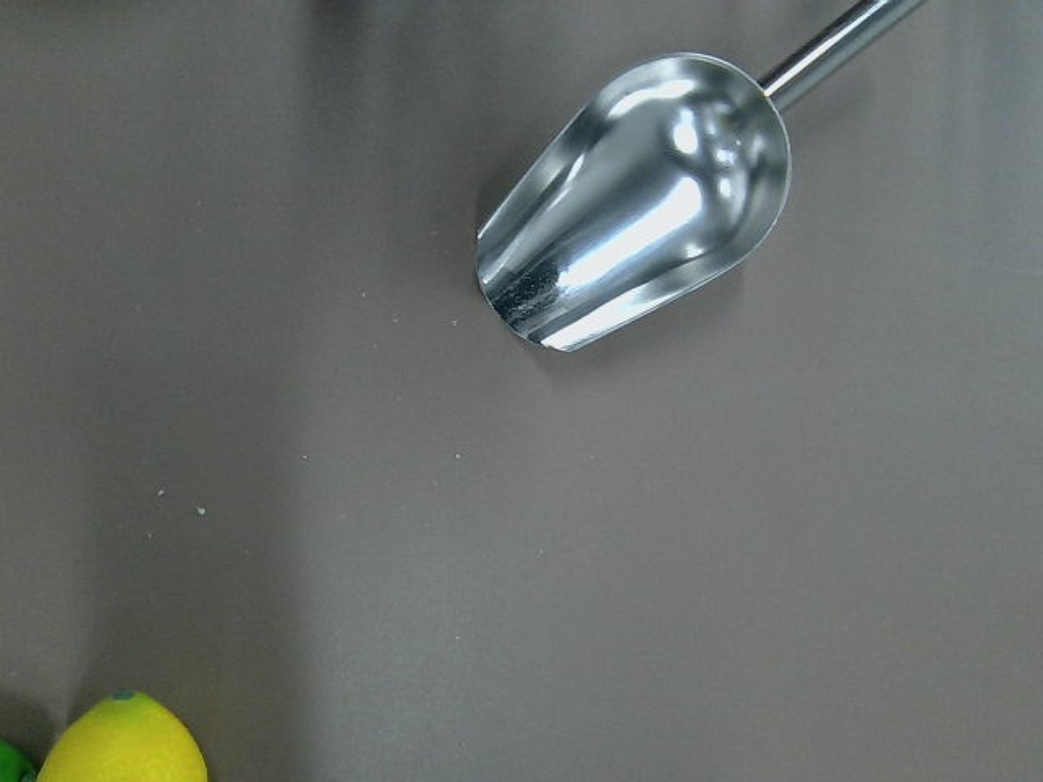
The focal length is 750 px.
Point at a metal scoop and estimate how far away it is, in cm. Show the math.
Location: (644, 197)
Edges: (625, 72), (774, 222)
Span in the image = √((774 − 625)² + (222 − 72)²) = 211 px
True span ≈ 9.2 cm
Distance from the camera = focal length × true span / span in the image = 750 × 9.2 / 211 = 32.7 cm
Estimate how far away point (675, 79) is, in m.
0.329
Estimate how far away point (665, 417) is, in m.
0.369
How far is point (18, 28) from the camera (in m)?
0.327
